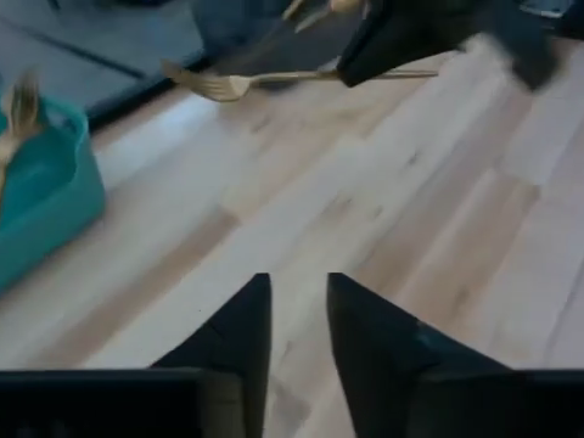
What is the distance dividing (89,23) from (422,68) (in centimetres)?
319.5

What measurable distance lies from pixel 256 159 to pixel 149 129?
136 millimetres

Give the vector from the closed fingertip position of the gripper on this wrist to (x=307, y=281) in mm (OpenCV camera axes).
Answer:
(9, 25, 177)

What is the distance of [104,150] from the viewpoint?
40.4cm

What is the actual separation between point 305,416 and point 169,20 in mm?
3186

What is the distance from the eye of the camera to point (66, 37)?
273.4 cm

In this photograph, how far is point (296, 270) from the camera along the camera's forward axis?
0.964 feet

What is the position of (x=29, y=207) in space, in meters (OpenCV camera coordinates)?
(-0.242, -0.011, 0.344)

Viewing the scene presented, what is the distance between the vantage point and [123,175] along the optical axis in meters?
0.38

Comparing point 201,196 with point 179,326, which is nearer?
point 179,326

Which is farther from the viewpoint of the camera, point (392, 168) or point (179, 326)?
point (392, 168)

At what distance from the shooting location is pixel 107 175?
0.38 m

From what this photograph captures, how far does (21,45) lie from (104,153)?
10.144 ft

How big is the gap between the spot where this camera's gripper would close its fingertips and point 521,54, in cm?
17.5

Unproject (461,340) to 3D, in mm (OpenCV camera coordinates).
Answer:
(106, 76, 254)

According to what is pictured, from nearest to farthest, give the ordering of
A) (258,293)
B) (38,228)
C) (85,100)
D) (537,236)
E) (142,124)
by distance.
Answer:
(258,293), (38,228), (537,236), (142,124), (85,100)

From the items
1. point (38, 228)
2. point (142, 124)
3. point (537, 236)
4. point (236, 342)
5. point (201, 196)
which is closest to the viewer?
point (236, 342)

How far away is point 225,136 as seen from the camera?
411mm

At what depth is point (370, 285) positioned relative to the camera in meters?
0.28

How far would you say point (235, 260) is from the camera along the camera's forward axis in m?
0.30

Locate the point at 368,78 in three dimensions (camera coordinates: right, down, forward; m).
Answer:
(0.053, -0.100, 0.285)

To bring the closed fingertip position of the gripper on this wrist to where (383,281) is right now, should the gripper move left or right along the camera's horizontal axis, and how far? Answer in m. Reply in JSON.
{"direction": "right", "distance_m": 0.063}

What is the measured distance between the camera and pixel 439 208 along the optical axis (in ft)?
1.08

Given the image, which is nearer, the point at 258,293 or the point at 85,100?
the point at 258,293

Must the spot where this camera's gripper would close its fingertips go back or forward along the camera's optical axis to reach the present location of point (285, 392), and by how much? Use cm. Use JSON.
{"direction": "forward", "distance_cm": 12.4}

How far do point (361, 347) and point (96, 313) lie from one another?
250mm

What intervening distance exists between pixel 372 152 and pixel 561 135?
17.8 centimetres
